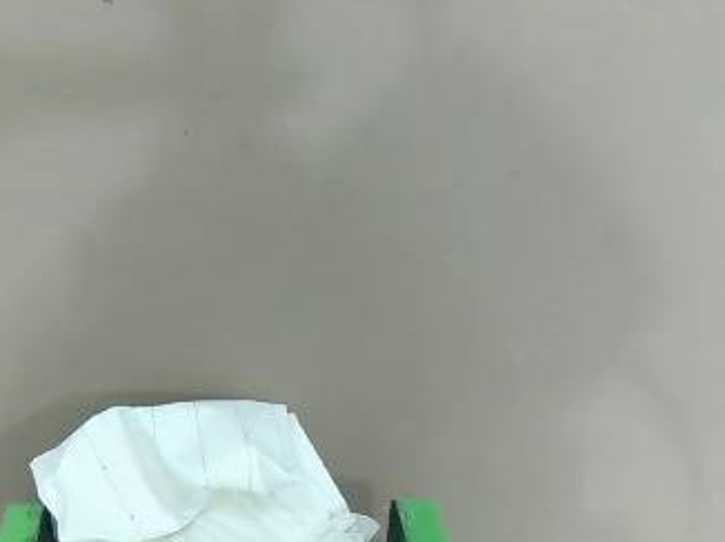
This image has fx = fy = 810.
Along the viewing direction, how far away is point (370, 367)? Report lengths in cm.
14.8
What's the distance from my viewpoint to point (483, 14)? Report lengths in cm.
13.7
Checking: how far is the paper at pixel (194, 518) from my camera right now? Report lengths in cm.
12.4
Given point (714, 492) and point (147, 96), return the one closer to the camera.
point (147, 96)
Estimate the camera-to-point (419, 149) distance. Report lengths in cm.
14.0
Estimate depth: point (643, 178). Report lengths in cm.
14.9
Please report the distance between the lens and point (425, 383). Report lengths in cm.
15.0
